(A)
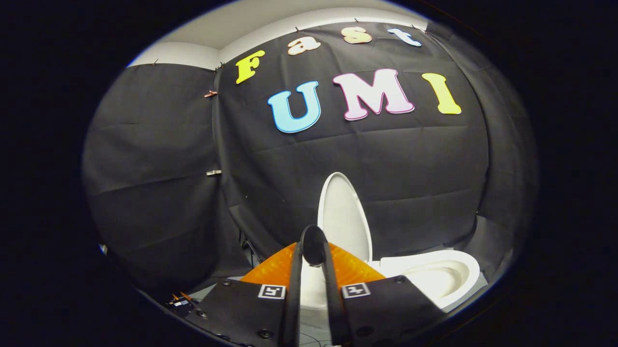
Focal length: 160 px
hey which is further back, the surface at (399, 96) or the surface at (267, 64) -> The surface at (267, 64)
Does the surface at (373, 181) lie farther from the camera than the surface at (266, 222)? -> No
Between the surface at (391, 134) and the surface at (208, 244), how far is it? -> 129.9 cm
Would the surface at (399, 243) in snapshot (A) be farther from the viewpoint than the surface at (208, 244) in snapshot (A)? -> No
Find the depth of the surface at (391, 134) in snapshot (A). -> 60.3 cm
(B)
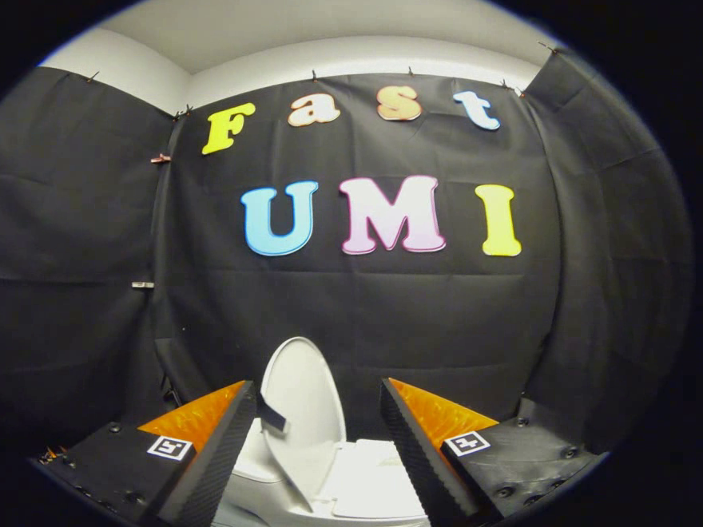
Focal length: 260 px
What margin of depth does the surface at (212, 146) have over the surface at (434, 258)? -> 18.8 cm
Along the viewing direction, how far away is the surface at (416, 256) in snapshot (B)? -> 82.5 cm
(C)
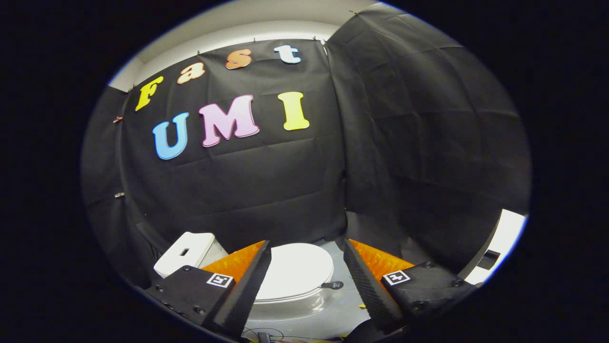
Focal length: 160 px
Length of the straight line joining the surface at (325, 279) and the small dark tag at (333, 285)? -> 4.2 cm
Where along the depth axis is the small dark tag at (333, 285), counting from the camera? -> 34.7 cm
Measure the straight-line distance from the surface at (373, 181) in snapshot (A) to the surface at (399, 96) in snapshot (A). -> 48.7 cm
